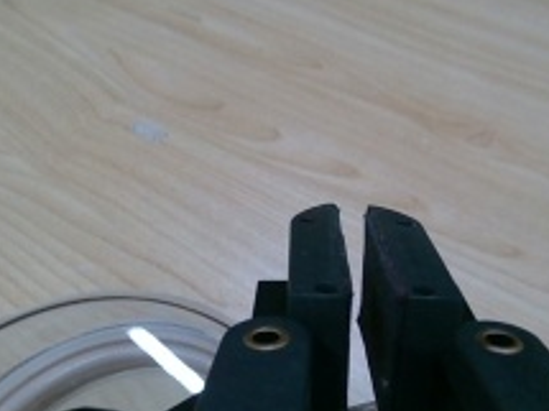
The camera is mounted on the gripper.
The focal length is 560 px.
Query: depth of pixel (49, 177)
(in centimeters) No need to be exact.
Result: About 29 centimeters from the camera.
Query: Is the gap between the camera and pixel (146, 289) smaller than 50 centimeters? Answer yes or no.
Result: yes
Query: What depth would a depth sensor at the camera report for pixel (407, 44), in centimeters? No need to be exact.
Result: Around 34 centimeters.
